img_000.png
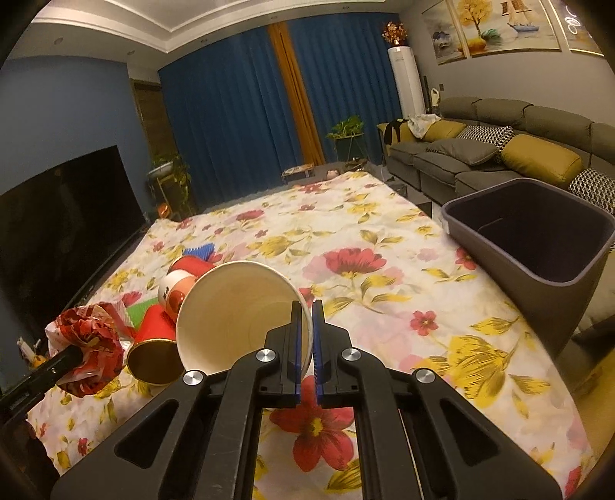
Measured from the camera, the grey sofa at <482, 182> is 106 centimeters away.
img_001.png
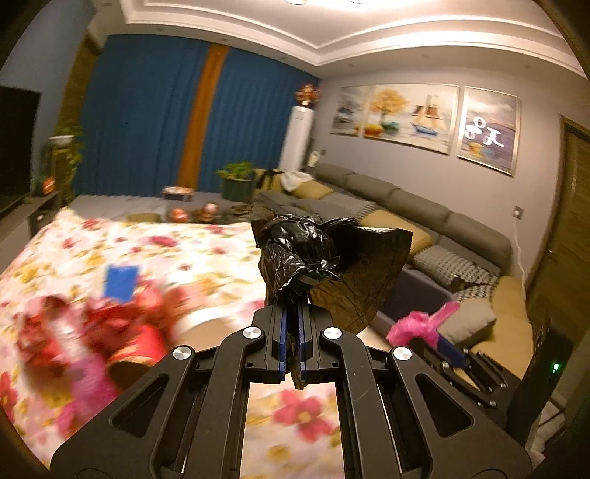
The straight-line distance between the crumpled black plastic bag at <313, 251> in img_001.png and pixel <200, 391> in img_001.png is 9 centimeters.
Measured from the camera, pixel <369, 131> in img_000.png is 293 centimeters away.
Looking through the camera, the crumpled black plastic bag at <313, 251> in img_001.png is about 13 centimeters away.
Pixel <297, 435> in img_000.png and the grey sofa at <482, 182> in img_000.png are 149 centimeters apart.
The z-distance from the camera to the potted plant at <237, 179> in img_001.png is 138 centimeters.
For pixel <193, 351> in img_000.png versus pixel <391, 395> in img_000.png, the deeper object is pixel <193, 351> in img_000.png.
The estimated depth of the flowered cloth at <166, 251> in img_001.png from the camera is 48 centimeters.
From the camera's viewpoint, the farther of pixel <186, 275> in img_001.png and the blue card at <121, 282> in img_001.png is pixel <186, 275> in img_001.png.
